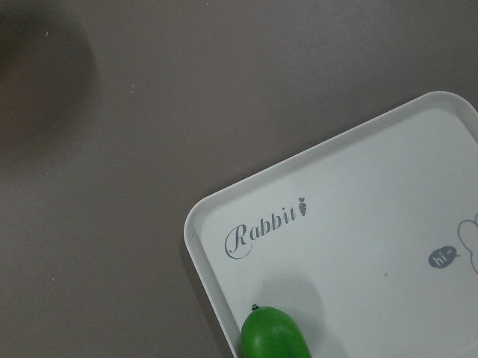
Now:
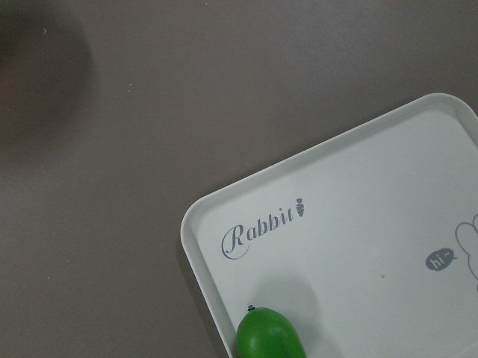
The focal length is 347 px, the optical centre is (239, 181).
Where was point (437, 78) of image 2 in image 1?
[438, 76]
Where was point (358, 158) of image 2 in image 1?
[359, 157]
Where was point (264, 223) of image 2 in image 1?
[266, 222]
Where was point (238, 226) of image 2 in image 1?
[241, 226]
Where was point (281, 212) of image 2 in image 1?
[284, 212]
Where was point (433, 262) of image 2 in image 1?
[436, 259]
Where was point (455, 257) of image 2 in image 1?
[457, 255]
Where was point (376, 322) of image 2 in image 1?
[379, 320]
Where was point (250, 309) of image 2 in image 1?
[254, 308]
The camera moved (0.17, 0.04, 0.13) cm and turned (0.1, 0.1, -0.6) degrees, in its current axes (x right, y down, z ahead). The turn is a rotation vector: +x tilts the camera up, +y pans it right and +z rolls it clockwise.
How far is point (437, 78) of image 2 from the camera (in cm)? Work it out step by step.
Match in image 1: (438, 76)
Lens distortion: small
Corrected for the turn = (438, 76) rotated by (-0.1, -0.1, 0.6) degrees = (438, 79)
Parallax in x = 438 - 437 = 1 px, too small to triangulate
Estimated depth ~ 36.2 cm
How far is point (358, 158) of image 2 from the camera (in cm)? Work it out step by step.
Match in image 1: (359, 157)
Lens distortion: small
Corrected for the turn = (359, 157) rotated by (-0.1, -0.1, 0.6) degrees = (359, 159)
Parallax in x = 359 - 358 = 1 px, too small to triangulate
Estimated depth ~ 33.8 cm
